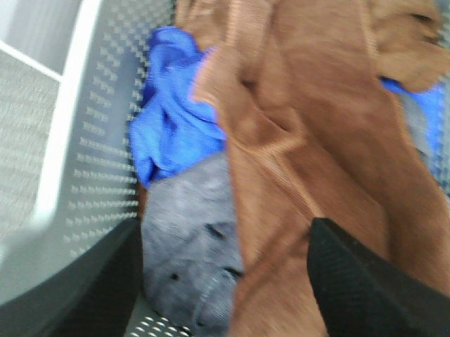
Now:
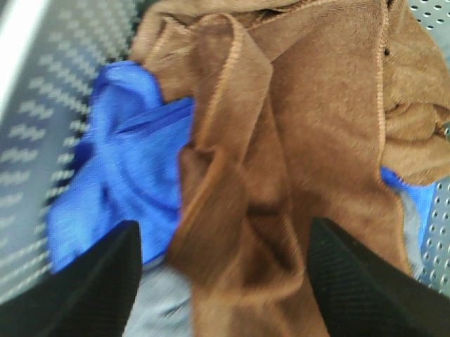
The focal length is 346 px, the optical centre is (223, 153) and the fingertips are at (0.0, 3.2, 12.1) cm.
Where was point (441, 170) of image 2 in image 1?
[433, 71]
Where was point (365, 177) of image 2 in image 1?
[363, 83]
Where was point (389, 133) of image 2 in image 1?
[379, 44]
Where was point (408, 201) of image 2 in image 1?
[411, 103]
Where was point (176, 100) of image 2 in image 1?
[207, 49]
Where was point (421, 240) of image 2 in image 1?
[433, 138]
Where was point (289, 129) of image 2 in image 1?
[294, 55]
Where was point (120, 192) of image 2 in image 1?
[174, 111]
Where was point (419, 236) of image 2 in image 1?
[429, 134]
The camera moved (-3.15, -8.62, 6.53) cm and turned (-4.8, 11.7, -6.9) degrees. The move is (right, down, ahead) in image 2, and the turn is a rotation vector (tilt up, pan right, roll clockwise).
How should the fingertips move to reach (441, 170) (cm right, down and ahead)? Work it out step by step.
In image 1: (433, 71)
Lens distortion: small
Without the rotation = (433, 71) rotated by (4.8, -11.7, 6.9) degrees = (358, 69)
Shift in y = 69 − 170 = -101 px
Pixels from centre = 69 − 153 = -84 px
Depth = (focal length × move down − pixels from centre × move ahead) / shift = (346 × (-8.62) − (-84) × 6.53) / (-101) = (-2982.52 − (-548.52)) / (-101) = -2434 / (-101) = 24.1 cm
Right of the camera ≈ 15.0 cm
Down from the camera ≈ 1.2 cm
From the fingertips = (right, down, depth) − fingertips = (15.0, 1.2, 24.1) − (0.0, 3.2, 12.1) = (15.0, -2.0, 12.0) cm
Between the fingers? no
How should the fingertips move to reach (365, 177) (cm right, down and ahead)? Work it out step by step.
In image 1: (363, 83)
Lens distortion: small
Without the rotation = (363, 83) rotated by (4.8, -11.7, 6.9) degrees = (297, 70)
Shift in y = 70 − 177 = -107 px
Pixels from centre = 70 − 153 = -83 px
Depth = (focal length × move down − pixels from centre × move ahead) / shift = (346 × (-8.62) − (-83) × 6.53) / (-107) = (-2982.52 − (-541.99)) / (-107) = -2440.53 / (-107) = 22.8 cm
Right of the camera ≈ 9.2 cm
Down from the camera ≈ 1.6 cm
From the fingertips = (right, down, depth) − fingertips = (9.2, 1.6, 22.8) − (0.0, 3.2, 12.1) = (9.2, -1.6, 10.7) cm
Between the fingers? no
